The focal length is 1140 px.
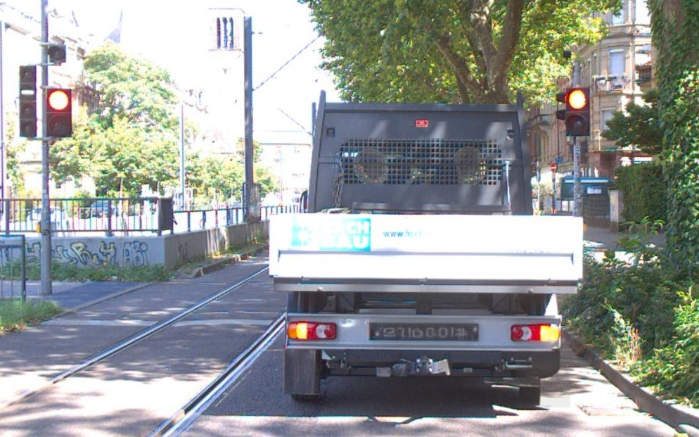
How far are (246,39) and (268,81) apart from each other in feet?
4.83

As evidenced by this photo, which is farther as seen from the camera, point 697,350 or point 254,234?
point 254,234

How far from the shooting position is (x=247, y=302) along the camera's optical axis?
16969 mm

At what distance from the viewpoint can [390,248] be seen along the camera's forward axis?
748 centimetres

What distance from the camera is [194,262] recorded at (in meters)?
25.2

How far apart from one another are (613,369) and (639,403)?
4.22 ft

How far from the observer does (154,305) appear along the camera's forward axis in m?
16.7

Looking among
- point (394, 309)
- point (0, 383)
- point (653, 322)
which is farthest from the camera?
point (653, 322)

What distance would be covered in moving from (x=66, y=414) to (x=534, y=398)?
340cm

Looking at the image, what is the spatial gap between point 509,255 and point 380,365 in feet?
5.53

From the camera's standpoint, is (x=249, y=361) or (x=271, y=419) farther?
(x=249, y=361)

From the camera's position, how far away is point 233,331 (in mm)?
13199

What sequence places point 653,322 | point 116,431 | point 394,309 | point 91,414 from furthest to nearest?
1. point 653,322
2. point 394,309
3. point 91,414
4. point 116,431

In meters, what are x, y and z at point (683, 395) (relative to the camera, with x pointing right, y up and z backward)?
(2.44, -1.24, -8.19)

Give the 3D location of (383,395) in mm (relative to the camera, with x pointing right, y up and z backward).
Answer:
(258, -1265, -8532)

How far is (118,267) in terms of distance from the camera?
2238 centimetres

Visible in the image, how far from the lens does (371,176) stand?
999 centimetres

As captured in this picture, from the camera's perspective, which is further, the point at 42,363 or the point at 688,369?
the point at 42,363

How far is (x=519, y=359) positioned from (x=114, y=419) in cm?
283

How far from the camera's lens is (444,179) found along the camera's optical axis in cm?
987

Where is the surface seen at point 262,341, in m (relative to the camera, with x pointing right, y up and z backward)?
(-0.93, -1.27, -12.38)

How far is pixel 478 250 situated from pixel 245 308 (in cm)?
879

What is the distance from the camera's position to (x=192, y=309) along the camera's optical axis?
52.8 ft
